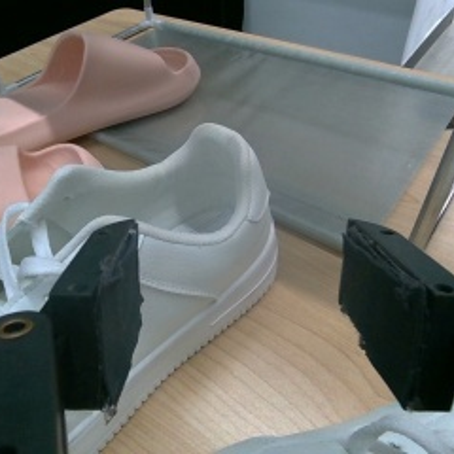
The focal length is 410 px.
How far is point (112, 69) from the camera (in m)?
0.39
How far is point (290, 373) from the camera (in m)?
0.23
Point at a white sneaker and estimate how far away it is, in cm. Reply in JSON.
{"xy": [193, 197], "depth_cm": 27.0}
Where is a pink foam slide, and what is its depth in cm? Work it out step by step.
Position in the image: (110, 80)
Edge pixels: (55, 44), (83, 133)
Apparent size = √((83 − 55)² + (133 − 44)²) = 93 px
True size ≈ 9.6 cm
Depth = focal length × true size / apparent size = 410 × 9.6 / 93 = 42.3 cm
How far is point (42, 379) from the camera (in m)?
0.05
